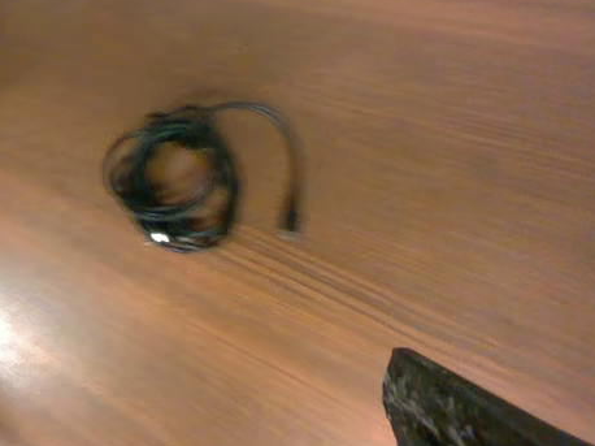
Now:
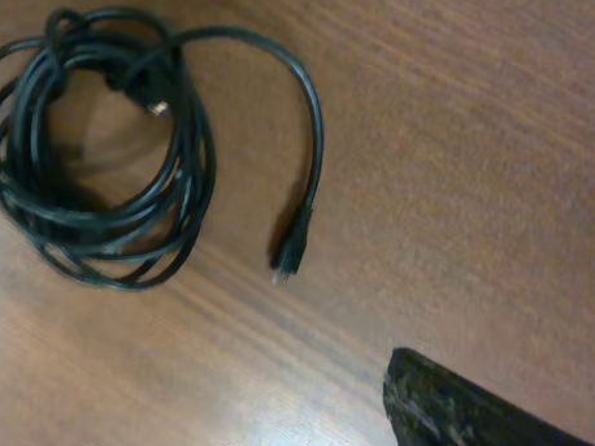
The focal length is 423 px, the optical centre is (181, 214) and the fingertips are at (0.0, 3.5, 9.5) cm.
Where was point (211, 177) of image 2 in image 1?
[237, 184]
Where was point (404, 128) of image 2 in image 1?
[350, 141]
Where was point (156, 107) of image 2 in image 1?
[201, 149]
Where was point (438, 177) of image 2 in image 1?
[376, 164]
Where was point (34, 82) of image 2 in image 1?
[137, 150]
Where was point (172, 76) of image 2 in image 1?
[206, 132]
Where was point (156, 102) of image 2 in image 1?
[200, 147]
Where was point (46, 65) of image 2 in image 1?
[143, 141]
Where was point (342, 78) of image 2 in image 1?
[306, 121]
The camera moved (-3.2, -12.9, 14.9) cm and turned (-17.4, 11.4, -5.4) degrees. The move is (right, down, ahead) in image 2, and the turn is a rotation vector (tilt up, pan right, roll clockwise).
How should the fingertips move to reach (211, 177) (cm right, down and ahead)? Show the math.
In image 1: (237, 184)
Lens distortion: small
Corrected for the turn = (237, 184) rotated by (17.4, -11.4, 5.4) degrees = (162, 50)
Shift in y = 50 - 177 = -127 px
Pixels from centre = 50 - 214 = -164 px
Depth = (focal length * move down - pixels from centre * move ahead) / shift = (423 * (-12.9) - (-164) * 14.9) / (-127) = (-5456.7 - (-2443.6)) / (-127) = -3013.1 / (-127) = 23.7 cm
Right of the camera = (x - centre x) * depth / focal length = (211 - 181) * 23.7 / 423 = 1.7 cm
Down from the camera = (y - centre y) * depth / focal length = (177 - 214) * 23.7 / 423 = -2.1 cm
Offset = (right, down, depth) - fingertips = (1.7, -2.1, 23.7) - (0.0, 3.5, 9.5) = (1.7, -5.6, 14.2) cm
Would closing now pinch that exact spot? no
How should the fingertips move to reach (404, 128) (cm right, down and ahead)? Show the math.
In image 1: (350, 141)
Lens distortion: small
Corrected for the turn = (350, 141) rotated by (17.4, -11.4, 5.4) degrees = (282, 20)
Shift in x = 282 - 404 = -122 px
Pixels from centre = 282 - 181 = 101 px
Depth = (focal length * move right - pixels from centre * move ahead) / shift = (423 * (-3.2) - 101 * 14.9) / (-122) = (-1353.6 - 1504.9) / (-122) = -2858.5 / (-122) = 23.4 cm
Right of the camera = (x - centre x) * depth / focal length = (404 - 181) * 23.4 / 423 = 12.3 cm
Down from the camera = (y - centre y) * depth / focal length = (128 - 214) * 23.4 / 423 = -4.8 cm
Offset = (right, down, depth) - fingertips = (12.3, -4.8, 23.4) - (0.0, 3.5, 9.5) = (12.3, -8.3, 13.9) cm
Would closing now pinch that exact spot? no
